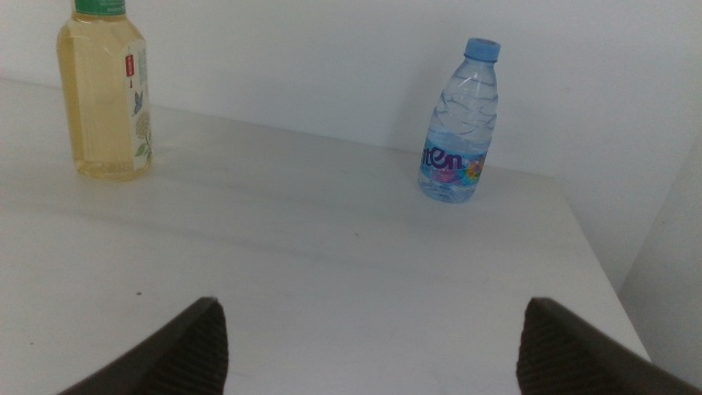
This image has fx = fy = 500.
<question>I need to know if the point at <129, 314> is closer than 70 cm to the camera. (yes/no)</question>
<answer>yes</answer>
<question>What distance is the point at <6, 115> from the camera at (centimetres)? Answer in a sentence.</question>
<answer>The depth of the point at <6, 115> is 56.8 cm.</answer>
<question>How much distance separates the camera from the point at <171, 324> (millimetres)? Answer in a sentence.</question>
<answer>From the lens, the point at <171, 324> is about 99 mm away.</answer>
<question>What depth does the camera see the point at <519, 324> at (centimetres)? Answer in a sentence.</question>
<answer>The point at <519, 324> has a depth from the camera of 38.0 cm.</answer>
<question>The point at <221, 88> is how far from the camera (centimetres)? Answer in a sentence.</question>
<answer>The distance from the camera to the point at <221, 88> is 64.2 cm.</answer>
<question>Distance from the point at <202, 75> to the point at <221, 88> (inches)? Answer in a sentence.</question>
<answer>The Euclidean distance from the point at <221, 88> to the point at <202, 75> measures 1.1 in.</answer>
